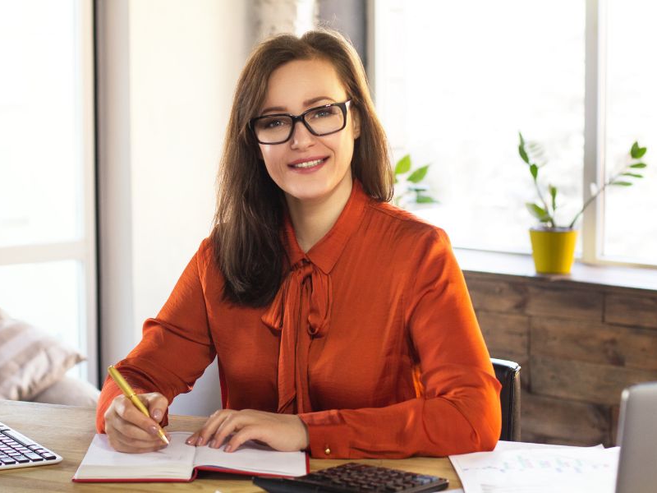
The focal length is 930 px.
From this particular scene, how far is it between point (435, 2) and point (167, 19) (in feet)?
4.10

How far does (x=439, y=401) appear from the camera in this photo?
161cm

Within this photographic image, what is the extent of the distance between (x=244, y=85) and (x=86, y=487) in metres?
0.88

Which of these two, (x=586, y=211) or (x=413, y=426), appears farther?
(x=586, y=211)

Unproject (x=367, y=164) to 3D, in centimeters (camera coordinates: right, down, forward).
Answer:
(8, -18, 200)

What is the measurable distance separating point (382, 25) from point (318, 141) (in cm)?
266

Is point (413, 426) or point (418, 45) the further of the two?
point (418, 45)

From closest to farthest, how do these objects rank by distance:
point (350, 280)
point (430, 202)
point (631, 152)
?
point (350, 280)
point (631, 152)
point (430, 202)

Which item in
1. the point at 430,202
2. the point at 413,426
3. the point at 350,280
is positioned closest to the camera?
the point at 413,426

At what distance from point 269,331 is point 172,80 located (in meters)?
2.29

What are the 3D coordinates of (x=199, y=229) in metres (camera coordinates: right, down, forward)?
(-0.58, -0.08, 4.14)

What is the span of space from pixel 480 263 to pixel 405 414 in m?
2.31

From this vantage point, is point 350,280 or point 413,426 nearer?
point 413,426

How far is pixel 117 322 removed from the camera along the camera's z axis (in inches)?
155

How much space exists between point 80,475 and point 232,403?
1.73 ft

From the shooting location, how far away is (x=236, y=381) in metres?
1.90

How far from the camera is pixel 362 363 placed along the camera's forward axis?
5.88 ft

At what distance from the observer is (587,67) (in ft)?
12.4

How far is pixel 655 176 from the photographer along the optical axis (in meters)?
3.65

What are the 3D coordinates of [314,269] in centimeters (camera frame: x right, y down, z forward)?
(-3, 5, 187)

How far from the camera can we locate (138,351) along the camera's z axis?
189 centimetres

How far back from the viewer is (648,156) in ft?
12.0

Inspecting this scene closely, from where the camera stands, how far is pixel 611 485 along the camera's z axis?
4.62ft
